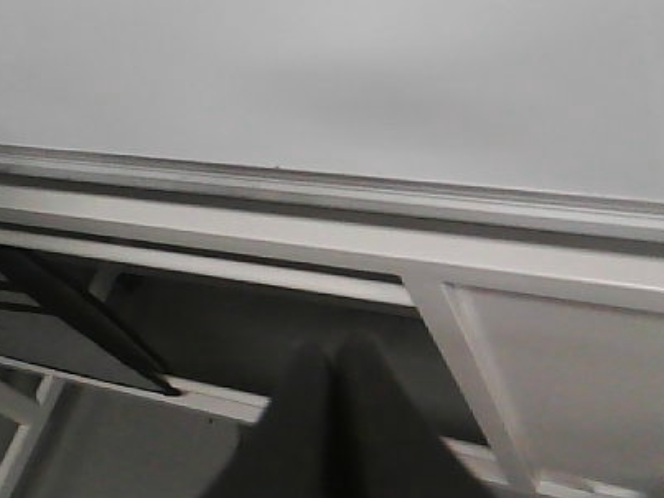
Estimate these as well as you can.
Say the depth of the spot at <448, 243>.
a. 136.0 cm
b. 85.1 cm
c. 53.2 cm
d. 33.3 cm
d.

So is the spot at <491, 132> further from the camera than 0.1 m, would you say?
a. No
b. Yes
b.

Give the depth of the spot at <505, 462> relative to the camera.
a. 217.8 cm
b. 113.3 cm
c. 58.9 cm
c.

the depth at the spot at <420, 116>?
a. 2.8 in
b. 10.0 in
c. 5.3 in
b.

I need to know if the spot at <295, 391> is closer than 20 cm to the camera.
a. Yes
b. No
a.

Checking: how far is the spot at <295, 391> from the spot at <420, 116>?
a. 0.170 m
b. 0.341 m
a.

